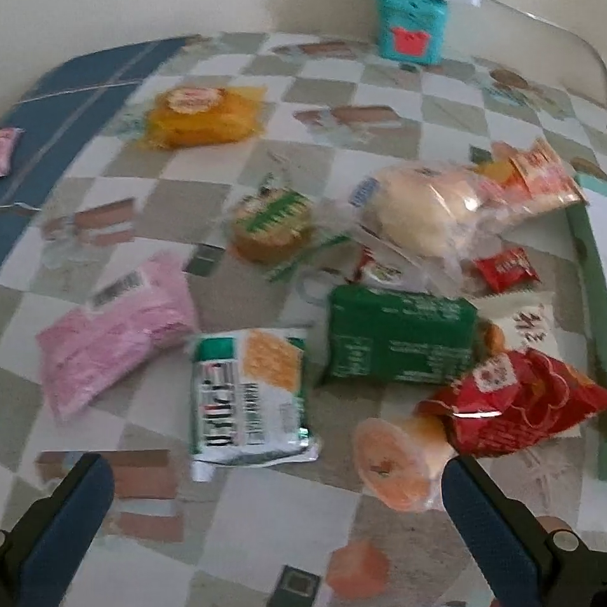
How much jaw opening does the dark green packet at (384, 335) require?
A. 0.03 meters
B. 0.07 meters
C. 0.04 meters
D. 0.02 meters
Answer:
C
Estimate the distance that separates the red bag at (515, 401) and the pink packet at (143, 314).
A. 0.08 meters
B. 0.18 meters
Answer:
B
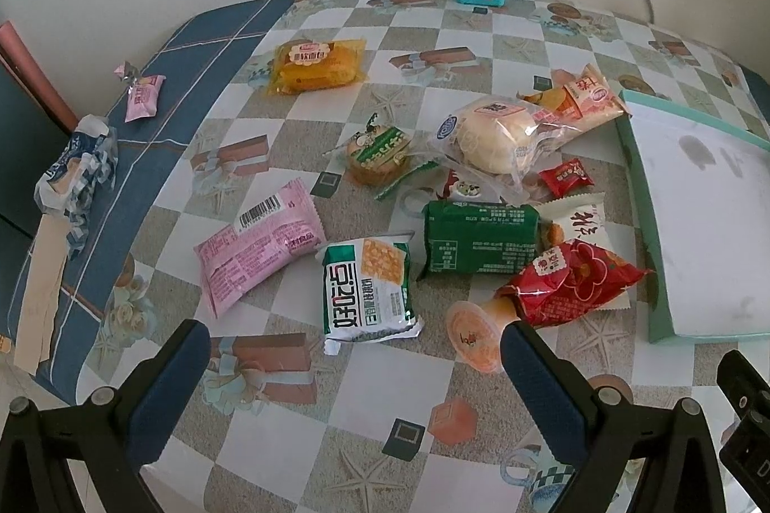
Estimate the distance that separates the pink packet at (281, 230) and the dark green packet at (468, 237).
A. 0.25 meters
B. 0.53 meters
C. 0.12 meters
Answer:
C
